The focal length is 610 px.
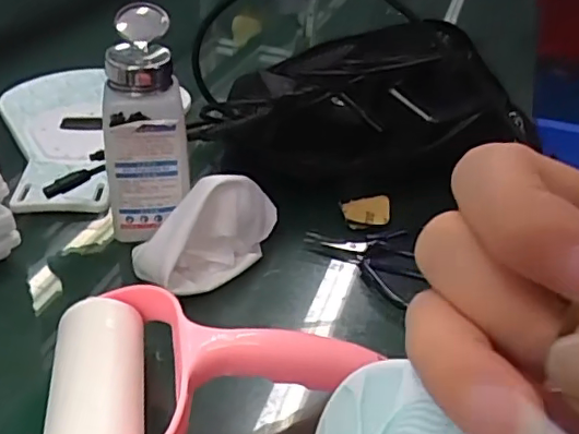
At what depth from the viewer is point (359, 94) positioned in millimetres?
497

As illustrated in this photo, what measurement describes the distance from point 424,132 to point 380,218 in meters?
0.077

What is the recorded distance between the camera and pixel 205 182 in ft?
1.238

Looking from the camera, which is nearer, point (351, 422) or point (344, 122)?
point (351, 422)

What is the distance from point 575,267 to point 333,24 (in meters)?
1.550

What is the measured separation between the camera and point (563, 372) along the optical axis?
4.18 inches

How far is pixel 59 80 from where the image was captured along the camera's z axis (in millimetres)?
615

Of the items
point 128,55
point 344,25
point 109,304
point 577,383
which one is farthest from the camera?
point 344,25

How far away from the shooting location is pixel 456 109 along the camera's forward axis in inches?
19.90

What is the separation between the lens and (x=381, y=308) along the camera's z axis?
0.390 metres

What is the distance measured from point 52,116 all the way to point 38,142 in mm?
45

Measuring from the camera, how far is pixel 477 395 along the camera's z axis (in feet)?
0.327

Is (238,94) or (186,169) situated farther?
(238,94)

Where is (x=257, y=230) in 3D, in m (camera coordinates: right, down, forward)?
(-0.022, 0.009, 0.409)

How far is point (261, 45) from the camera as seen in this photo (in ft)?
4.884

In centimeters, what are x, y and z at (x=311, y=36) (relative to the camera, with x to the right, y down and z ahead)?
(5.5, -44.4, 150.1)

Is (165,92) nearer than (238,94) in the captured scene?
Yes

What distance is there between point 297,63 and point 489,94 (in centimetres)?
17.2

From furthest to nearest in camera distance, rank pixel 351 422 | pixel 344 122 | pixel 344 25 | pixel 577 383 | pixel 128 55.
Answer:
1. pixel 344 25
2. pixel 344 122
3. pixel 128 55
4. pixel 351 422
5. pixel 577 383

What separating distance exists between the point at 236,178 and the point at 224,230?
0.034 m

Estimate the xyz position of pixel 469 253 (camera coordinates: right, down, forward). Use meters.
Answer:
(0.036, 0.007, 0.122)

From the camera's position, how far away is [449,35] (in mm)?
516

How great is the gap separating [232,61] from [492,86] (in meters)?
1.091
